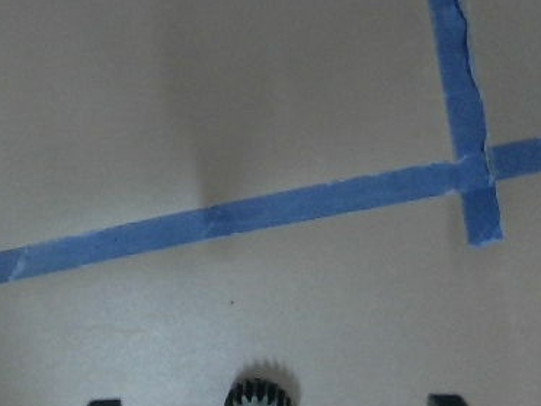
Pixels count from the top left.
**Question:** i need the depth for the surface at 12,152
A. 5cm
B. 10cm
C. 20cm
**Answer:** C

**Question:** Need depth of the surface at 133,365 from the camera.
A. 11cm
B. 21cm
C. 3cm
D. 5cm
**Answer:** B

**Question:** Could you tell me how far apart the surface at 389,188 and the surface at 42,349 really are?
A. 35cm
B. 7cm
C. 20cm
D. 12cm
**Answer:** D

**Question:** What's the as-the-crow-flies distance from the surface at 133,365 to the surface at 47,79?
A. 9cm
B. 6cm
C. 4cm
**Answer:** A

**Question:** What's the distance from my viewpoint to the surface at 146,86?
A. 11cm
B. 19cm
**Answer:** B

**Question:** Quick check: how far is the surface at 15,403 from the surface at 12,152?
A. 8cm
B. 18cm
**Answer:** A

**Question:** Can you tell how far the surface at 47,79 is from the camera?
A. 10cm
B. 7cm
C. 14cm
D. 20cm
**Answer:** D

